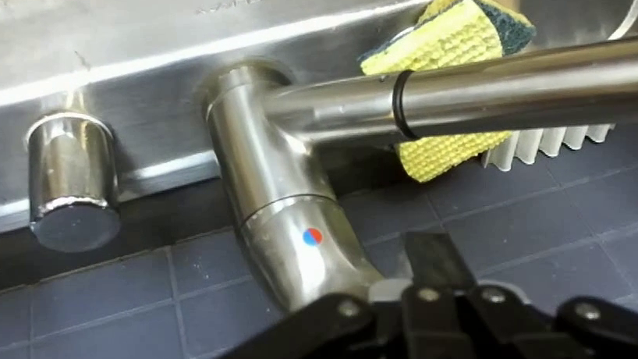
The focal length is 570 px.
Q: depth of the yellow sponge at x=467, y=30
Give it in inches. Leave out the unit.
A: 11.7
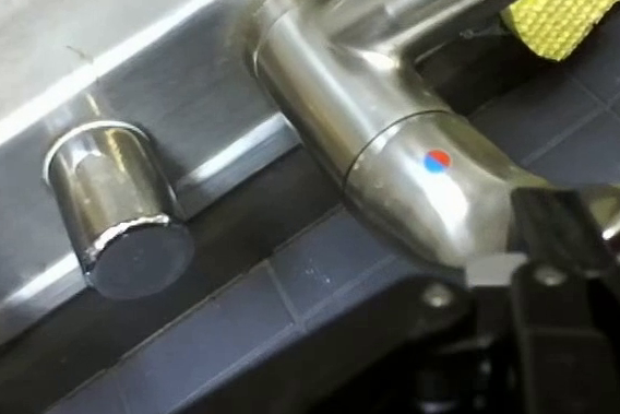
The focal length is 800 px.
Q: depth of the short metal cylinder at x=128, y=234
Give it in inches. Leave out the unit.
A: 11.6
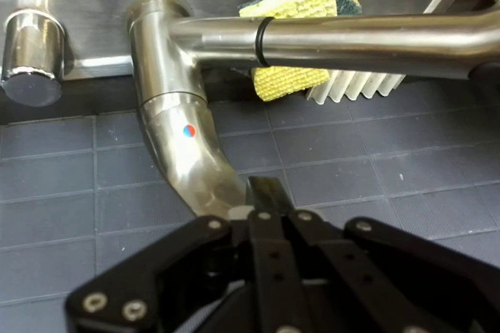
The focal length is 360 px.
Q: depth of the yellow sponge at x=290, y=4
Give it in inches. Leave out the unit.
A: 10.5
